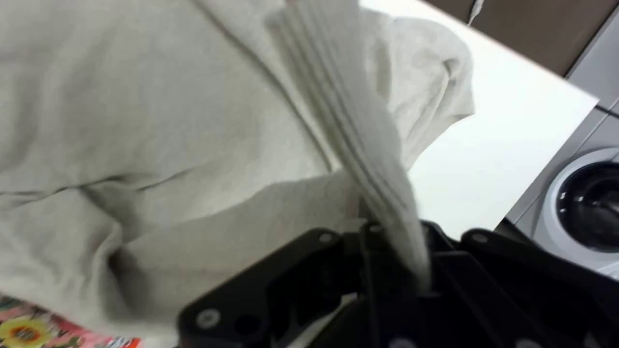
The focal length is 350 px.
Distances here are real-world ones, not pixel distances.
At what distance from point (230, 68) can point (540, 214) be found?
1.972 metres

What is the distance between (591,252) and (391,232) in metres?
2.008

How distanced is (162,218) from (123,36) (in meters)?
0.189

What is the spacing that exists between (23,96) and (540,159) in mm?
725

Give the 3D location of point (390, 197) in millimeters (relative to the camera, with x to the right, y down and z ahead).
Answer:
(25, 7, 115)

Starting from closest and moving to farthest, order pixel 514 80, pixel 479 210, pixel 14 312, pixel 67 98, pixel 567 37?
pixel 67 98, pixel 14 312, pixel 514 80, pixel 479 210, pixel 567 37

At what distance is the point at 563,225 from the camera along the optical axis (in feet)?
5.786

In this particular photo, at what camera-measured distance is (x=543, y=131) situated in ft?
1.923

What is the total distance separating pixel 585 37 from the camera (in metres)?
1.723

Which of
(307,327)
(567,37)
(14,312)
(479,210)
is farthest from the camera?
(567,37)

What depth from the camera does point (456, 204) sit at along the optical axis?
62.1 centimetres

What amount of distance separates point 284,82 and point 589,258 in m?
1.910

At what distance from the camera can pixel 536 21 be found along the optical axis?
1574 millimetres

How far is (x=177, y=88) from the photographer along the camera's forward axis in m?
0.336

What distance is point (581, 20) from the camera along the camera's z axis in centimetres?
165.5

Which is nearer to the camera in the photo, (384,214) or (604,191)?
(384,214)

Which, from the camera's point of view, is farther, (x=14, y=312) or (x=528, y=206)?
(x=528, y=206)

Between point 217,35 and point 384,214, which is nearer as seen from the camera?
point 384,214

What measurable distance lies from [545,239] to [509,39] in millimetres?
1010

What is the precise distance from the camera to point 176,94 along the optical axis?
13.32 inches

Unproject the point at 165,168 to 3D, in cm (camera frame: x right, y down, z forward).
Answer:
(-15.2, -0.7, 36.7)

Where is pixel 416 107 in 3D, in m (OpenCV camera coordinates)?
(0.128, -0.084, 0.437)

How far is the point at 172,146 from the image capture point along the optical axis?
1.181 feet
